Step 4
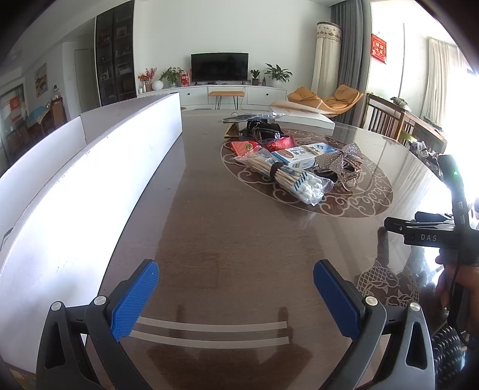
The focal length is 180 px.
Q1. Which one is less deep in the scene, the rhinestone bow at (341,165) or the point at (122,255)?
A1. point at (122,255)

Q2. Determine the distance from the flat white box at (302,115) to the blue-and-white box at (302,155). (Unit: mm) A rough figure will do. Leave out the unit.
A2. 314

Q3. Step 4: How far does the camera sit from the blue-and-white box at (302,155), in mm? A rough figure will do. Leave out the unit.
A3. 282

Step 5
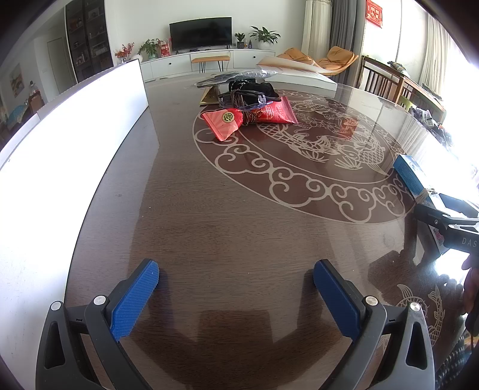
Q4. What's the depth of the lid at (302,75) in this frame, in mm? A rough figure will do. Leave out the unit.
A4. 357

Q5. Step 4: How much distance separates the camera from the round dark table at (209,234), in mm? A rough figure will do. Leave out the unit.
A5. 188

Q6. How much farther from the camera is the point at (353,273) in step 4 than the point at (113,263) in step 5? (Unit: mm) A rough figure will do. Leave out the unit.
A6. 36

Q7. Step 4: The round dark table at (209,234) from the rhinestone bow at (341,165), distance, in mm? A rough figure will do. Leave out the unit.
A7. 213

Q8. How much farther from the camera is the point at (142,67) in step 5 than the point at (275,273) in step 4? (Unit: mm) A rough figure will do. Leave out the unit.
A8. 1744

